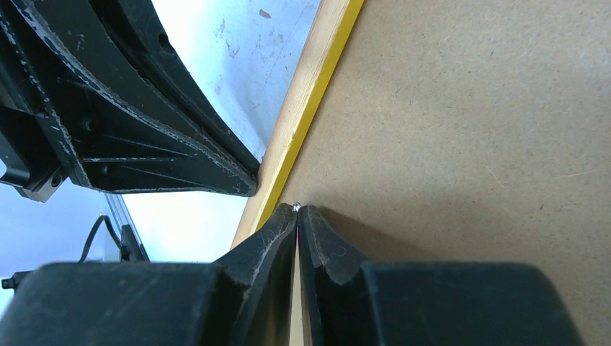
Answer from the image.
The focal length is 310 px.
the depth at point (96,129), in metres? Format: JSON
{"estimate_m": 0.137}

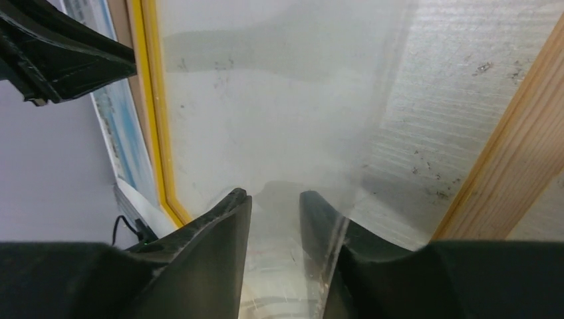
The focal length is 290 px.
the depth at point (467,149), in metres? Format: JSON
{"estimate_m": 0.111}

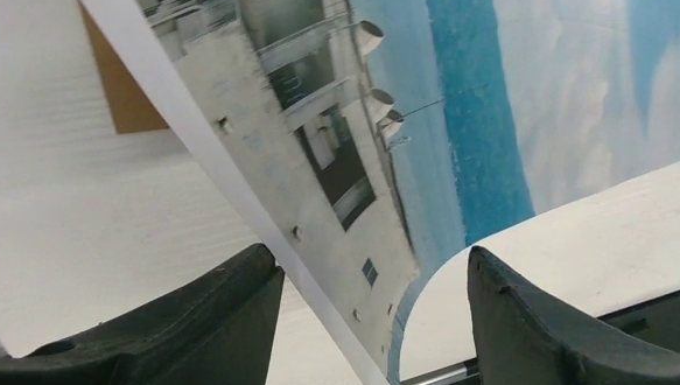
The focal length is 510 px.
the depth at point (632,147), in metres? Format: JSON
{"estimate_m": 0.247}

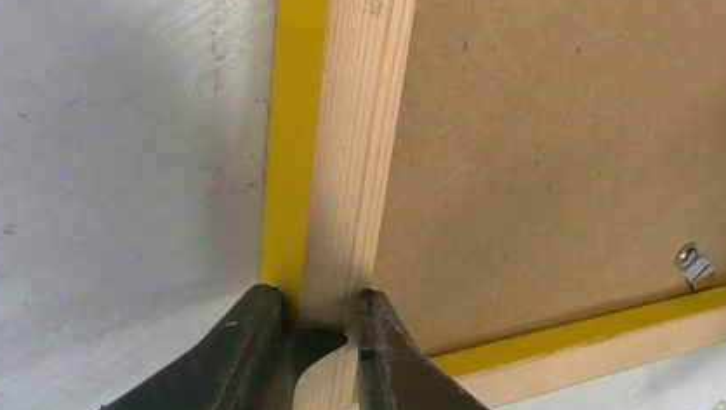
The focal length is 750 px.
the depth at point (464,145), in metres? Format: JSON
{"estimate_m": 0.150}

